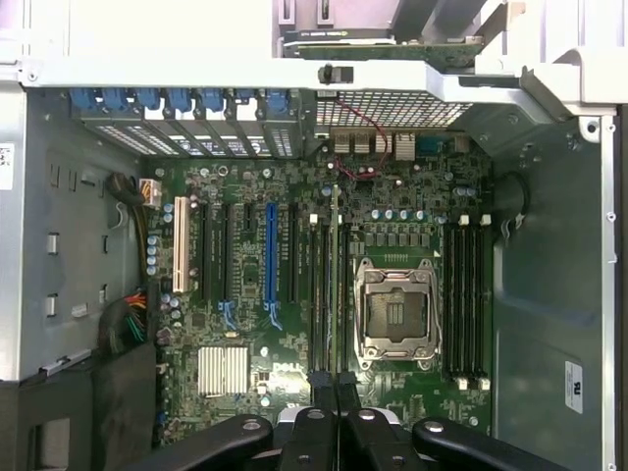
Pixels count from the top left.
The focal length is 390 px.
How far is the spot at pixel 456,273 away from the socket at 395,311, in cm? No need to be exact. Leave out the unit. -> 7
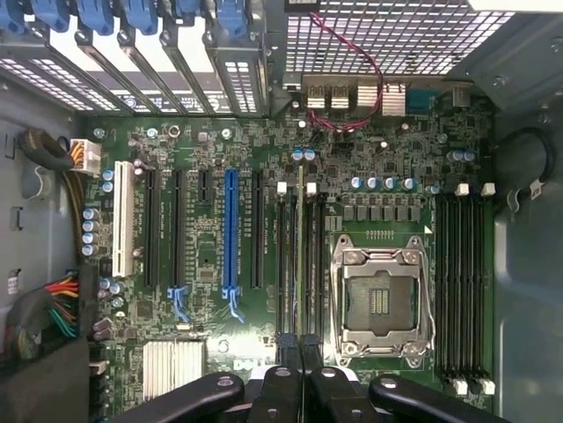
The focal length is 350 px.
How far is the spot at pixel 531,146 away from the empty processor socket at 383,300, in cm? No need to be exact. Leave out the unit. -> 15
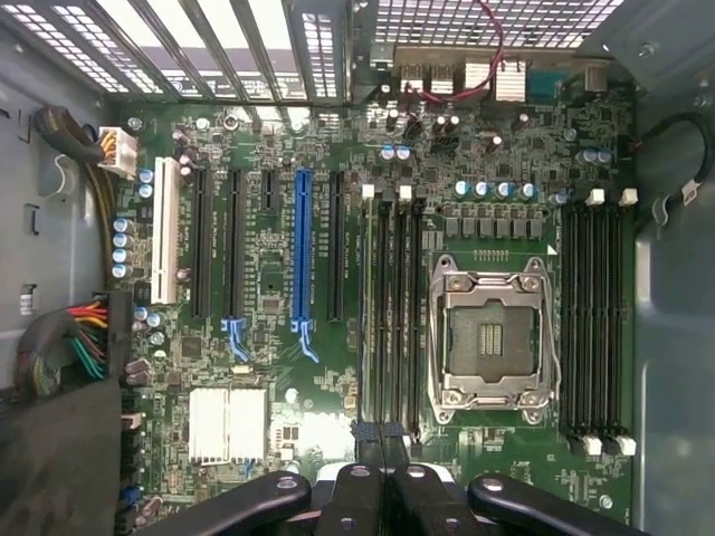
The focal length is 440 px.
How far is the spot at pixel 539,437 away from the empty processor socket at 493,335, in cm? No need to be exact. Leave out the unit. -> 7
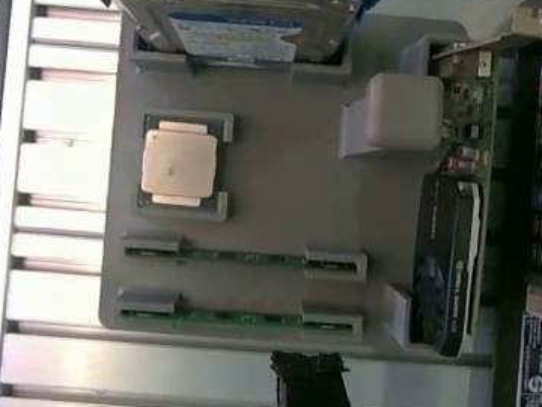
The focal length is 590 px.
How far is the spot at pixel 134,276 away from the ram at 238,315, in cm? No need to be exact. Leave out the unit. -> 7
